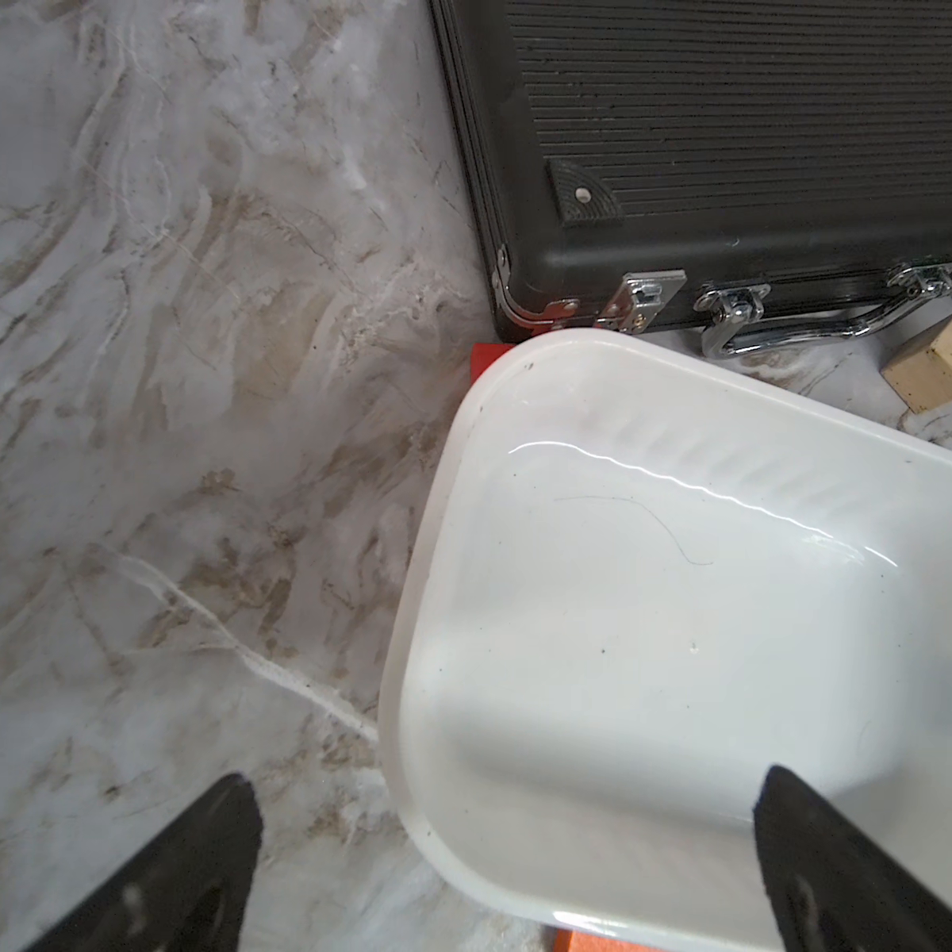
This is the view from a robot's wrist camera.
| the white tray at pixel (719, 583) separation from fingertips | 16.9 centimetres |
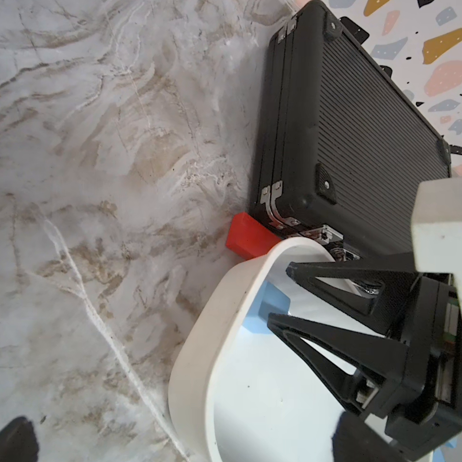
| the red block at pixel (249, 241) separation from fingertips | 18.6 centimetres |
